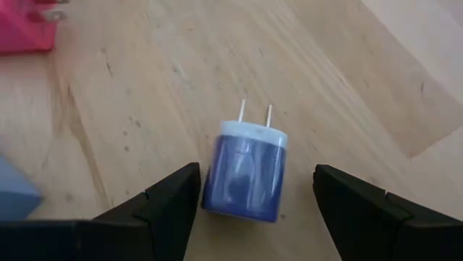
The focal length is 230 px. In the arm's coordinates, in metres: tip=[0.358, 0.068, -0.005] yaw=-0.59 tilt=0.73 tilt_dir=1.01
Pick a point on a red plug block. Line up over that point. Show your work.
Red plug block: at (30, 18)
Going straight down, the gripper lands at: (255, 171)
Gap right in the picture ≈ -0.114 m
Gap up in the picture ≈ 0.074 m
Picture right, in the arm's axes = (cos(yaw), sin(yaw)) = (cos(-0.59), sin(-0.59)) = (0.831, -0.556)
Picture up, in the arm's axes = (-sin(yaw), cos(yaw)) = (0.556, 0.831)
Move = gap right * picture right + gap up * picture up = -0.114 * (0.831, -0.556) + 0.074 * (0.556, 0.831) = (-0.054, 0.125) m
New position = tip + move = (0.358, 0.068) + (-0.054, 0.125) = (0.304, 0.193) m
Length of the move = sqrt((-0.054)^2 + 0.125^2) = 0.136 m
Lined up already (within 0.02 m)? 0.136 >= 0.02, so no
